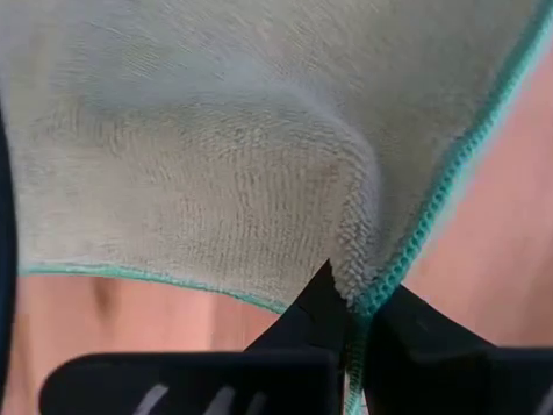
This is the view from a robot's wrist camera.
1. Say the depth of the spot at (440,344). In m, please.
0.057 m.
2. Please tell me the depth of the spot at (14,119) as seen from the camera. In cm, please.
16.3 cm.
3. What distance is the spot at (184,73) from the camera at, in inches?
5.8 in.
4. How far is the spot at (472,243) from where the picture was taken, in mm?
144 mm.
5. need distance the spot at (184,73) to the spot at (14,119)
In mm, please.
74 mm.
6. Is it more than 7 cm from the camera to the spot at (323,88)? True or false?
True.
